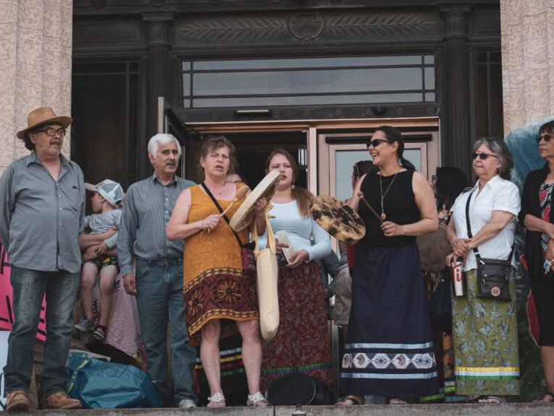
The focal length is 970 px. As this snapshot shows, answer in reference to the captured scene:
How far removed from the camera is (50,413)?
6.20 metres

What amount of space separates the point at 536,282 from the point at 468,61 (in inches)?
179

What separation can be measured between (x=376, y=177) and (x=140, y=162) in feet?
14.1

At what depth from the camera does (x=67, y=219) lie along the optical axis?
6.90 metres

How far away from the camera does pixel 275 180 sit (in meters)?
6.52

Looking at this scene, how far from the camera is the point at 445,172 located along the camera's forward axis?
25.2 feet

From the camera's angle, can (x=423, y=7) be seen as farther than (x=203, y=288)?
Yes

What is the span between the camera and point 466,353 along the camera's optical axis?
6658 mm

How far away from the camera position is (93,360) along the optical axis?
723 centimetres

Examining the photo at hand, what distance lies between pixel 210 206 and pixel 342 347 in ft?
6.93

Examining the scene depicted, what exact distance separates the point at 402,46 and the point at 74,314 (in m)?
4.78

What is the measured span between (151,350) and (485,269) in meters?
2.51

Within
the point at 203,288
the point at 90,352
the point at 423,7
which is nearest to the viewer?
the point at 203,288

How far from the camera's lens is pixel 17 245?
22.0 ft

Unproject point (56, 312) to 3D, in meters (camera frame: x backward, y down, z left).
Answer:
(-6.81, 0.73, 1.55)

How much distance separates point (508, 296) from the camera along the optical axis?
21.9ft

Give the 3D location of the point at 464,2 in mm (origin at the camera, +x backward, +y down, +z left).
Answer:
(-10731, -2276, -2076)

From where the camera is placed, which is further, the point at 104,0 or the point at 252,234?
the point at 104,0

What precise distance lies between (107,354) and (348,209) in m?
2.56

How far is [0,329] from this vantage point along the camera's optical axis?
24.0 ft

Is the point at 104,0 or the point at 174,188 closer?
the point at 174,188

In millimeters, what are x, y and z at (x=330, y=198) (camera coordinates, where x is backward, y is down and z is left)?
(-6980, -65, -382)

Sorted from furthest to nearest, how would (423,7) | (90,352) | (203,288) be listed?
(423,7) → (90,352) → (203,288)
